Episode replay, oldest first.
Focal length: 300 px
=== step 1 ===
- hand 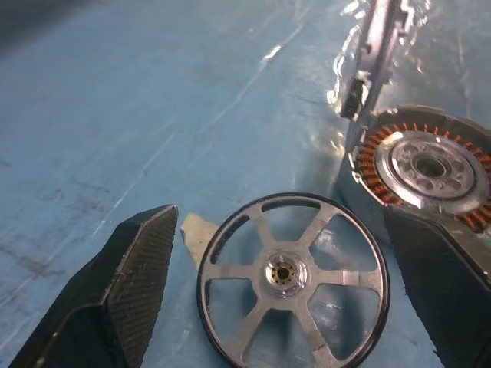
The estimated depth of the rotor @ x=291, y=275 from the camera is thirteen centimetres.
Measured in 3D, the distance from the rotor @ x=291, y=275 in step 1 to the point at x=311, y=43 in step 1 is twenty-six centimetres.
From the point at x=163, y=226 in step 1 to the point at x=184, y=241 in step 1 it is eight centimetres.
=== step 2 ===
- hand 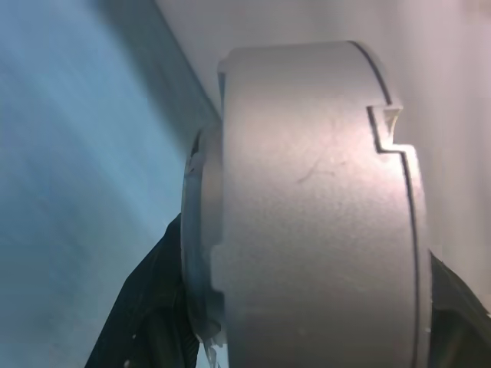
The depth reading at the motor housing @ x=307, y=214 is six centimetres.
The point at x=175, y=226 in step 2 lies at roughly eight centimetres from the camera.
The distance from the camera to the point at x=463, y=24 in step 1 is thirty-four centimetres.
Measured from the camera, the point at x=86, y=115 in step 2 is twenty centimetres away.
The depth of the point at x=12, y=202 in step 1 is nineteen centimetres.
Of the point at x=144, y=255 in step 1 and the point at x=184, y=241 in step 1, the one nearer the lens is the point at x=144, y=255 in step 1.
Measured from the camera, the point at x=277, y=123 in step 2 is six centimetres away.
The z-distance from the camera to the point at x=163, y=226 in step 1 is nine centimetres.
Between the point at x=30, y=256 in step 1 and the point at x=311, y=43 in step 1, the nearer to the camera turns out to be the point at x=30, y=256 in step 1.
